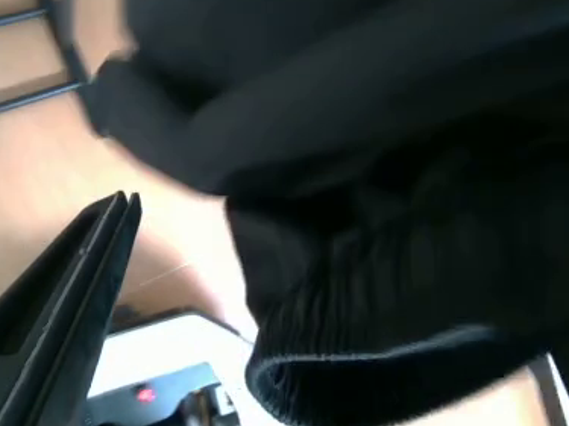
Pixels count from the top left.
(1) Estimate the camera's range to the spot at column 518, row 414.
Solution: ~170.8 cm
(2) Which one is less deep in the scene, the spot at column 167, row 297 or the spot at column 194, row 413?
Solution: The spot at column 194, row 413
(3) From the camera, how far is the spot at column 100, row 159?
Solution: ~111.8 cm
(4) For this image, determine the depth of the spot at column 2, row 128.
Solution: ~103.1 cm
